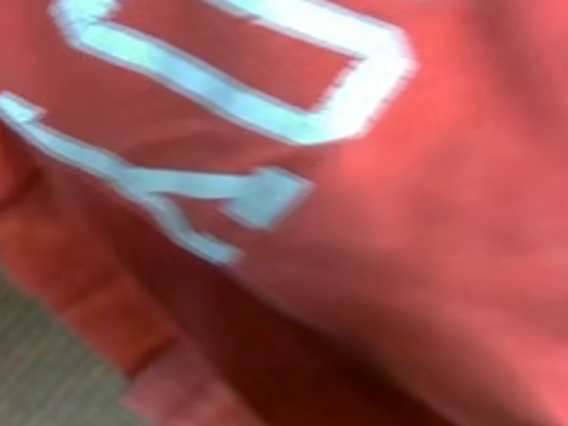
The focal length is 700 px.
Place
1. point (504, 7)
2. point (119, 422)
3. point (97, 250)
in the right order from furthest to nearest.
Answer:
point (119, 422)
point (97, 250)
point (504, 7)

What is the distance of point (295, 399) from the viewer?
0.120 meters

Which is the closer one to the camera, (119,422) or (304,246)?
(304,246)

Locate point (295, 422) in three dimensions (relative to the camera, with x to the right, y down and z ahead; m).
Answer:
(0.002, 0.036, 0.120)

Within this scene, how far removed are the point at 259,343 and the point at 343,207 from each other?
0.038m

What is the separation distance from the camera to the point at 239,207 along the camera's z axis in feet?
0.303

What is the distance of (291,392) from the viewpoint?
4.72 inches

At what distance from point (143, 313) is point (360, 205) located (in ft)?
0.182

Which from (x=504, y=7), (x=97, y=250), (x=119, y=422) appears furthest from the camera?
(x=119, y=422)

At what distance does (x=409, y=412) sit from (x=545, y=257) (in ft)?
0.124

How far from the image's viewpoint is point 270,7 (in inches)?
3.24

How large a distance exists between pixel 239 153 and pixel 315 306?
27 millimetres

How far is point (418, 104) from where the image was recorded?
8.7 centimetres

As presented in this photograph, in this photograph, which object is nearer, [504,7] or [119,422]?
[504,7]

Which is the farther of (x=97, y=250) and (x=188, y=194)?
(x=97, y=250)

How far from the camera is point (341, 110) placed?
0.282 feet

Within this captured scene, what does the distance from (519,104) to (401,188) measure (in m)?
0.018

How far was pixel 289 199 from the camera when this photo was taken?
91 millimetres

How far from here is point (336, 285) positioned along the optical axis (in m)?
0.098

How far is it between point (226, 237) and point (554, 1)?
5.0 cm

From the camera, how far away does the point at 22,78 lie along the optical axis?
0.307 feet

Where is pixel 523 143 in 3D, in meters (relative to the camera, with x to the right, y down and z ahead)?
(0.030, -0.009, 0.089)

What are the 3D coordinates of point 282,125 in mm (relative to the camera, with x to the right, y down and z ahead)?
(0, -11, 87)
